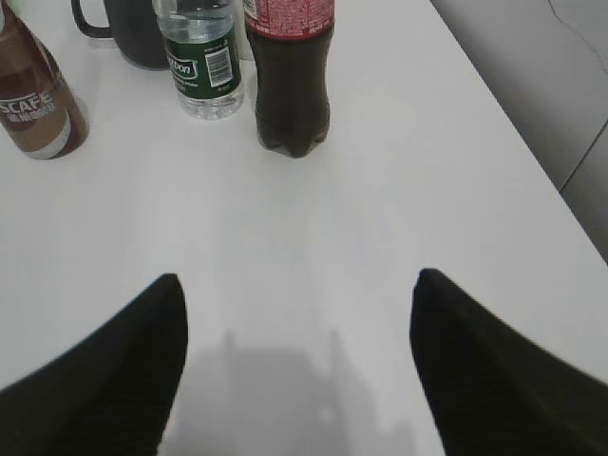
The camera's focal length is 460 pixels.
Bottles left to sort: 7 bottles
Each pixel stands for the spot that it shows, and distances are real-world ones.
**Question:** distance between the spot at pixel (55, 386) and the spot at pixel (534, 315)?
**Answer:** Approximately 319 mm.

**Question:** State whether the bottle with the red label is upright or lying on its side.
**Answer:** The bottle is upright.

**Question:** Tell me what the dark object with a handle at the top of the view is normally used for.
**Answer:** Holding drinks

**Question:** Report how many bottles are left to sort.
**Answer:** There are 7 bottles left to sort.

**Question:** The spot at pixel (572, 351) to the dark cola bottle near (290, 71), how far?
**Answer:** Estimated: 269 mm.

**Question:** Determine the distance from the spot at pixel (55, 403) to the spot at pixel (351, 426).
**Answer:** Close to 243 mm.

**Question:** Tell me if the spot at pixel (351, 426) is farther away than the dark cola bottle near (290, 71).
**Answer:** No.

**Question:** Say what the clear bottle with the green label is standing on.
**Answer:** It is standing on a white tabletop.

